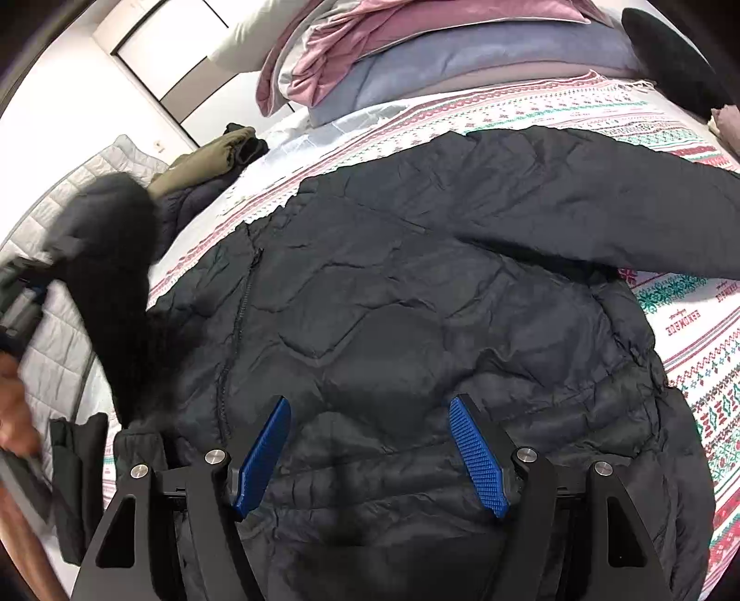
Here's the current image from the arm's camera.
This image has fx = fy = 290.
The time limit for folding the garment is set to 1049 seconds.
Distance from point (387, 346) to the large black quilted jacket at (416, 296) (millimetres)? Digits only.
38
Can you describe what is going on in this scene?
A black quilted jacket is spread out on a bed with a patterned cover, and a gripper with blue pads is in front of it. On the left, a blurry hand holds a dark device near one of the sleeves. Pillows and folded bedding are piled at the far end of the bed.
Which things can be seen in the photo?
There is a black quilted jacket, a patterned bed cover, pillows and bedding, some folded dark clothing, a pale quilted panel, a blurry hand with a dark device, and gripper fingers with blue pads.
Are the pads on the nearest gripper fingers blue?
Yes, the pads on the nearest gripper fingers are blue.
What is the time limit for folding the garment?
The time limit for folding the garment is 1049 seconds.
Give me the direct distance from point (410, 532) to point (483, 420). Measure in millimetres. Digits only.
72
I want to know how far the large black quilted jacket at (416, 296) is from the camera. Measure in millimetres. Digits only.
180
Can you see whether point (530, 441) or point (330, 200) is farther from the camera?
point (330, 200)
